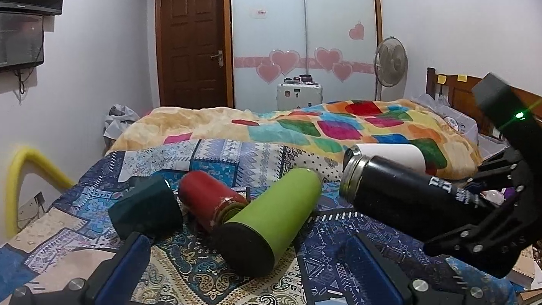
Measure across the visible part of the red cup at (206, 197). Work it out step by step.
Physical size ≈ 5.8 cm
Opposite edges: (189, 212), (223, 183)
Apparent size = √((223 - 189)² + (212 - 183)²) = 45 px
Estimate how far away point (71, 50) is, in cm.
108.6
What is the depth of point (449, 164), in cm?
65.6
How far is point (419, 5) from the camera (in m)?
1.156
